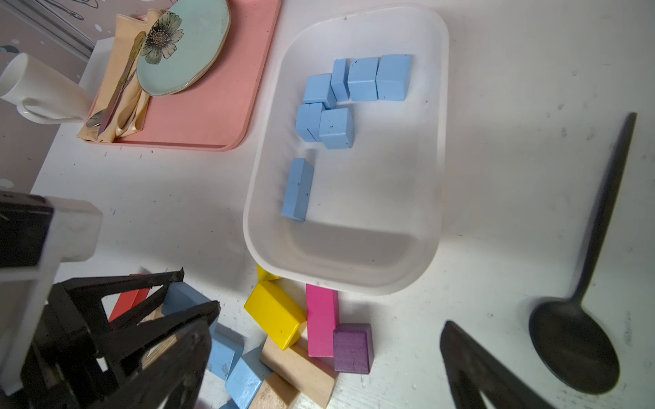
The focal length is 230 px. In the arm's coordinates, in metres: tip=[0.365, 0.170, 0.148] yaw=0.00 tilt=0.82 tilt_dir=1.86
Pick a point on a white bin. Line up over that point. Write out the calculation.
White bin: at (441, 141)
Going straight down, the gripper lands at: (369, 304)
Error right in the picture ≈ 0.068 m
Error up in the picture ≈ 0.112 m
Picture right, in the arm's axes = (cos(yaw), sin(yaw)) = (cos(0.00), sin(0.00)) = (1.000, 0.000)
Picture up, in the arm's axes = (-sin(yaw), cos(yaw)) = (0.000, 1.000)
Move = error right × picture right + error up × picture up = 0.068 × (1.000, 0.000) + 0.112 × (0.000, 1.000) = (0.068, 0.112) m
Goal = tip + move = (0.365, 0.170) + (0.068, 0.112) = (0.433, 0.282) m
Length of the move = √(0.068² + 0.112²) = 0.131 m
Lined up to begin with (within 0.02 m)? 0.131 ≥ 0.02, so no
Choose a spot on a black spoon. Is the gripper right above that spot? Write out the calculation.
Black spoon: at (574, 346)
Going straight down, the gripper lands at: (369, 304)
Error right in the picture ≈ 0.141 m
Error up in the picture ≈ -0.020 m
Picture right, in the arm's axes = (cos(yaw), sin(yaw)) = (cos(0.00), sin(0.00)) = (1.000, 0.000)
Picture up, in the arm's axes = (-sin(yaw), cos(yaw)) = (0.000, 1.000)
Move = error right × picture right + error up × picture up = 0.141 × (1.000, 0.000) + (-0.020) × (0.000, 1.000) = (0.141, -0.020) m
Goal = tip + move = (0.365, 0.170) + (0.141, -0.020) = (0.506, 0.150) m
Length of the move = √(0.141² + (-0.020)²) = 0.142 m
Lined up (within 0.02 m)? 0.142 ≥ 0.02, so no
